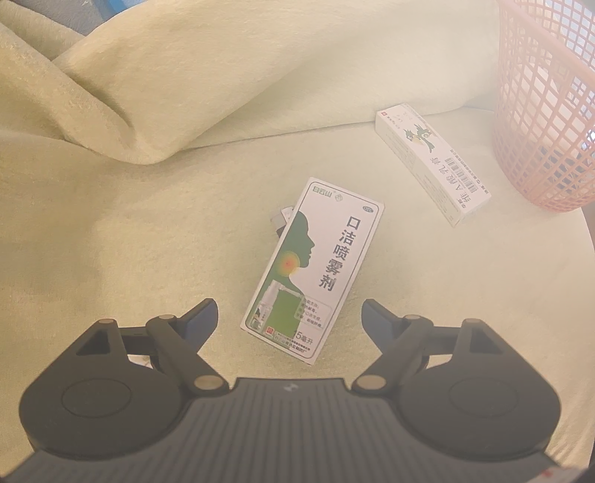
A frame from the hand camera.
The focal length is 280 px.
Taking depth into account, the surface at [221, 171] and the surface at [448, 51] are 248 mm apart.
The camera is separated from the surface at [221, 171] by 253 mm.
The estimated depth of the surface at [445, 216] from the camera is 206 mm.
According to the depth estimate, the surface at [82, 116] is 173 mm from the camera.
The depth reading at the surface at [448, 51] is 183 mm.
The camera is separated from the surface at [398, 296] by 194 mm.
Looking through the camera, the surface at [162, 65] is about 176 mm away.
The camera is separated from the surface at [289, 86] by 219 mm.
